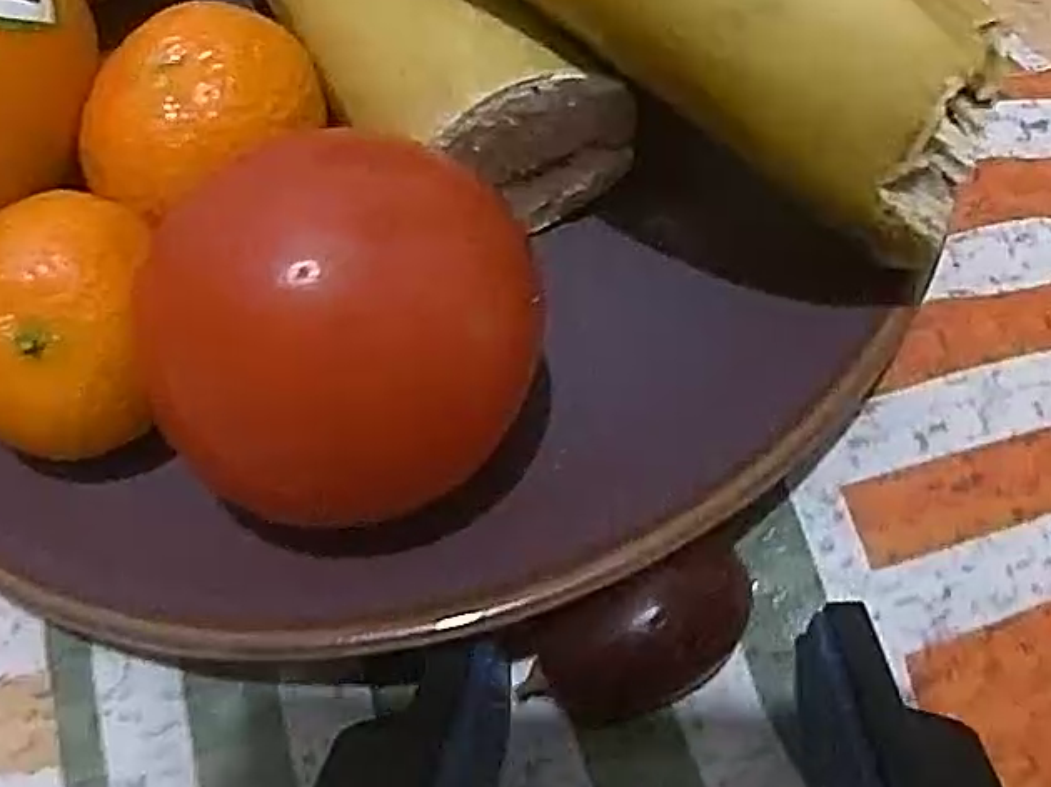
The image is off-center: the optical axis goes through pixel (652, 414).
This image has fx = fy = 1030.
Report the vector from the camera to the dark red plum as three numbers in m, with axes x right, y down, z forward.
(-0.002, 0.031, 0.115)
